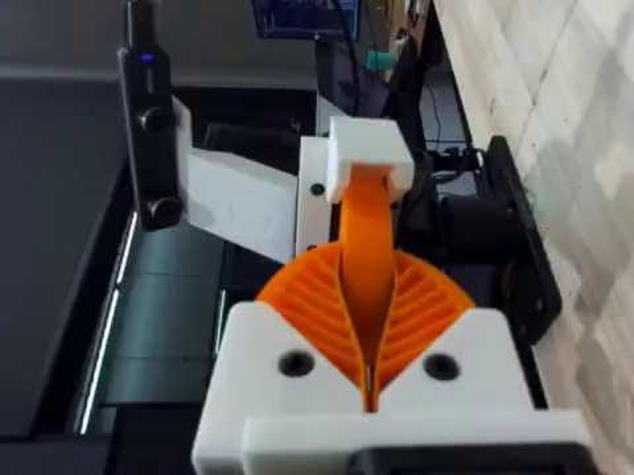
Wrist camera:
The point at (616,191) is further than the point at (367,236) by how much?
0.12m
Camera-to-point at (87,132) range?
2.51m
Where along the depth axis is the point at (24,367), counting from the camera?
1.83m
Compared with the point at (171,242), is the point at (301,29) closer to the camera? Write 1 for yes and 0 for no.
1
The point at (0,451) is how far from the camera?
1.61m
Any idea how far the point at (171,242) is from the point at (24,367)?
1.71m
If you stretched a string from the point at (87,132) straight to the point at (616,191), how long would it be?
2.64m
